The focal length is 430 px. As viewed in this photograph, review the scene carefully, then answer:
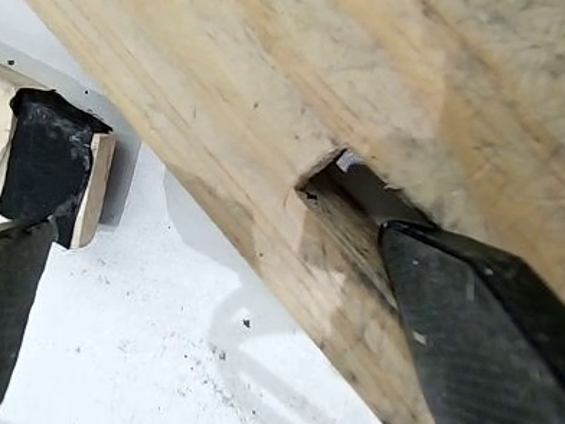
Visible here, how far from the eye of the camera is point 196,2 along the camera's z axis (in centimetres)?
9.9

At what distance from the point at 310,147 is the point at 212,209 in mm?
27

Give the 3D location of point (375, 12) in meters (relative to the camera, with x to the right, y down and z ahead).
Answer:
(0.018, -0.040, 0.091)

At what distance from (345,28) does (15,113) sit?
0.094m

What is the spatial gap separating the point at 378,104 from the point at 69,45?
3.45 inches

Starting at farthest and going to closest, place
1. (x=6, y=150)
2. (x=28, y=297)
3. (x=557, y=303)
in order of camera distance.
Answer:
(x=6, y=150)
(x=28, y=297)
(x=557, y=303)

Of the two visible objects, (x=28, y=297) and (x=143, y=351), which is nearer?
(x=28, y=297)

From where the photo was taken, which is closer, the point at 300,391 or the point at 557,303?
the point at 557,303

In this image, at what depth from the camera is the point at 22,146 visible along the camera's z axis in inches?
4.69

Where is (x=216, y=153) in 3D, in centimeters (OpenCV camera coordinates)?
(-1.5, -1.4, 10.1)

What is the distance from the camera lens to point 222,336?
0.129 m

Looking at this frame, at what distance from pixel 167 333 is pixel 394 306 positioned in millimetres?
71

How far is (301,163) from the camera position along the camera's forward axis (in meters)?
0.096

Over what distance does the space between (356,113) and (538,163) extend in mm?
34

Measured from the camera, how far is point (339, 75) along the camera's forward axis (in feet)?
0.307

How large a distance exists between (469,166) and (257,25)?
53 millimetres

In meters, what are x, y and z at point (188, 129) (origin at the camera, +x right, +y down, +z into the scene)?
(-0.023, -0.020, 0.103)

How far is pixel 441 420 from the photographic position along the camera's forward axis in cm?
7.9

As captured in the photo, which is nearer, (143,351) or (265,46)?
(265,46)

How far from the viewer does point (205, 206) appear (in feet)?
0.340

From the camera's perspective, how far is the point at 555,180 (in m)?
0.088

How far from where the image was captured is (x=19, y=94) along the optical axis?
0.117 metres

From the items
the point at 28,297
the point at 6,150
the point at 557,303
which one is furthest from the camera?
the point at 6,150
